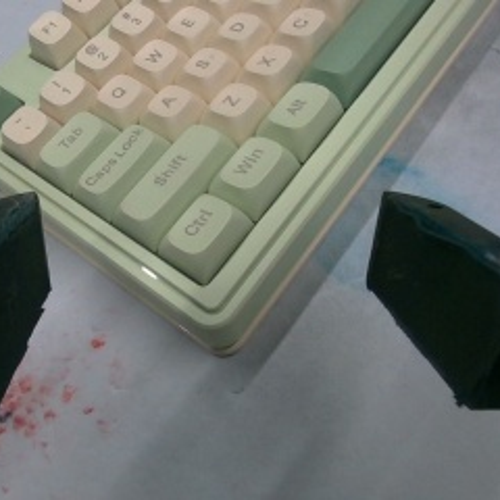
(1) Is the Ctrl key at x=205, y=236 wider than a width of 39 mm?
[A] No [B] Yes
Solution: A
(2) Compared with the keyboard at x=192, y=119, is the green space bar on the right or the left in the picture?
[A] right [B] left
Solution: A
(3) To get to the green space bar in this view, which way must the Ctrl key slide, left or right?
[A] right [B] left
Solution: A
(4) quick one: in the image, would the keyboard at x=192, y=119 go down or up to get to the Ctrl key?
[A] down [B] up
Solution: A
